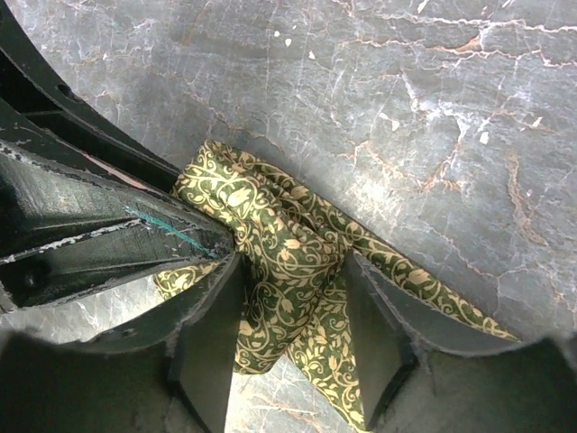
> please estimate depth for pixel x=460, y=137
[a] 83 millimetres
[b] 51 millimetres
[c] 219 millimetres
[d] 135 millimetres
[d] 135 millimetres
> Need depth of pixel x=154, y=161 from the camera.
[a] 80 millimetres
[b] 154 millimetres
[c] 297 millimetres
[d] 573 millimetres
[b] 154 millimetres
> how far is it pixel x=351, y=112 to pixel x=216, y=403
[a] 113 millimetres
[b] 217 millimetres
[a] 113 millimetres
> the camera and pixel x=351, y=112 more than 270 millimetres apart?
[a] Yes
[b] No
[b] No
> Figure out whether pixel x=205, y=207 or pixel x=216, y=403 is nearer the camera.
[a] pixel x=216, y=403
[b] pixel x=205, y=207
[a] pixel x=216, y=403
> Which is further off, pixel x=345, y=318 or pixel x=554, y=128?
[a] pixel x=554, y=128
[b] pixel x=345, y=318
[b] pixel x=345, y=318
